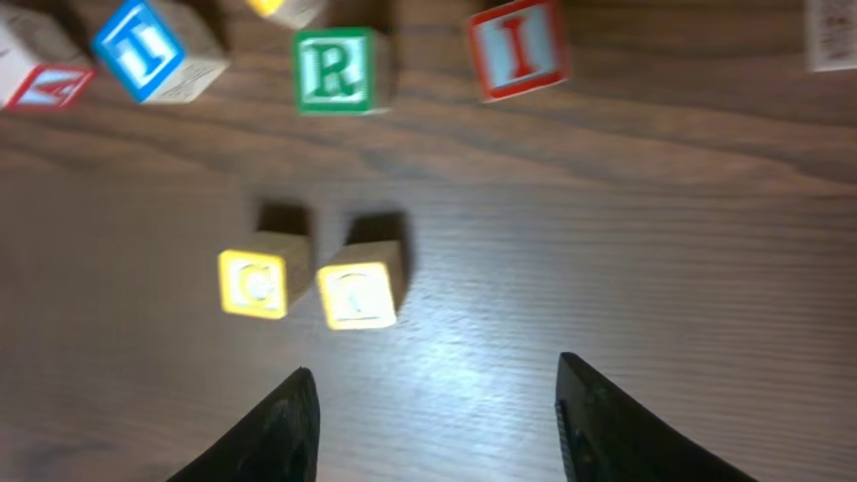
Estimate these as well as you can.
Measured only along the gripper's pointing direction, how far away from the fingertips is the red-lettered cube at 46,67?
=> 12.5 cm
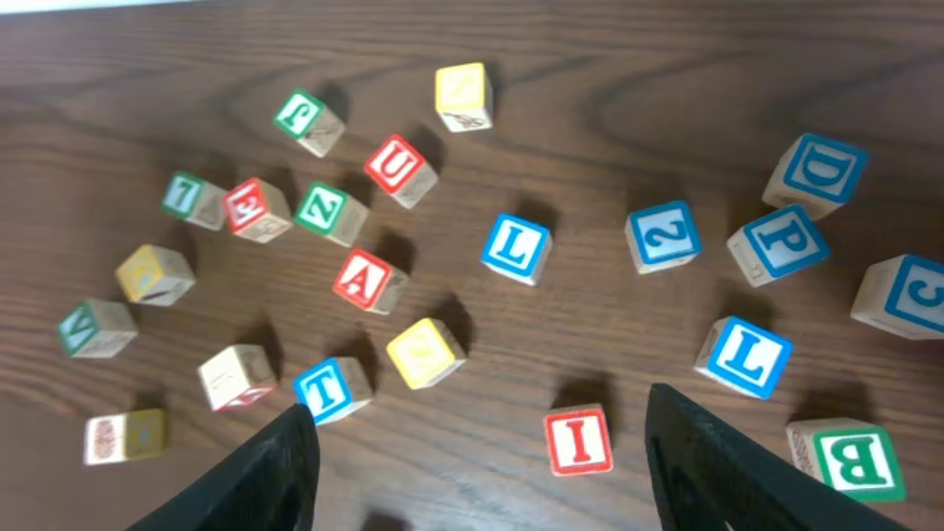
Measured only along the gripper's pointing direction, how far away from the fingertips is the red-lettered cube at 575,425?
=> 11.4 cm
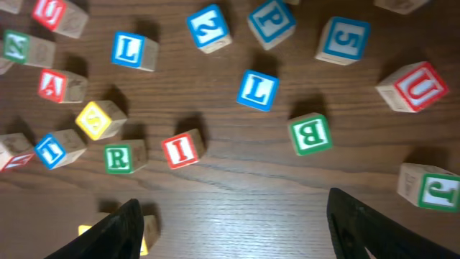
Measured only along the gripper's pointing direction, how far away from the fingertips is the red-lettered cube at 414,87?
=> 11.0 cm
